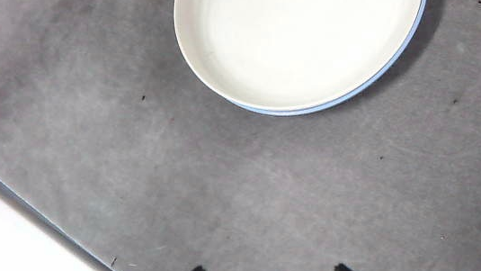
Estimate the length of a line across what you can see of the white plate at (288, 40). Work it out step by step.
Actual size ≈ 18.7 cm
Edges: (178, 40), (408, 40)
Apparent size = 408 - 178 = 230 px
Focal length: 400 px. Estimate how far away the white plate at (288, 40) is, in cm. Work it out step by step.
Distance = focal length * actual size / apparent size = 400 * 18.7 / 230 = 32.5 cm
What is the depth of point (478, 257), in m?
0.271
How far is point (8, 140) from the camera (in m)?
0.446
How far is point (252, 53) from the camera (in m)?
0.357
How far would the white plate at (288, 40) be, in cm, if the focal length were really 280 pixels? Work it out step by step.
Distance = focal length * actual size / apparent size = 280 * 18.7 / 230 = 22.8 cm
